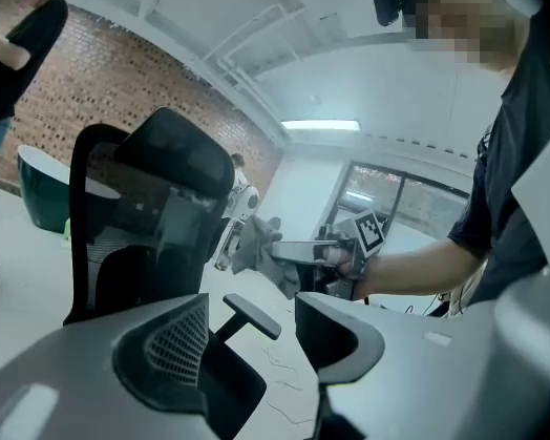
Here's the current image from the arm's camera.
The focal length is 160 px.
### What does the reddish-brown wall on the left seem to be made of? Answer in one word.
Brick

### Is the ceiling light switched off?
No, the ceiling light is on.

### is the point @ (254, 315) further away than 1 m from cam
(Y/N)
N

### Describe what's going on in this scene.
In a bright room with white walls and a brick wall, a person in a dark short-sleeved top holds a gripper device with a black-and-white marker on it, with a crumpled grey cloth at its tip. A black office chair with a mesh back stands nearby, and there is a green tub-like object with a white inside by the brick wall. The jaws of the camera's own gripper show at the bottom of the view.

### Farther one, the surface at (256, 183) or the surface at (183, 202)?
the surface at (256, 183)

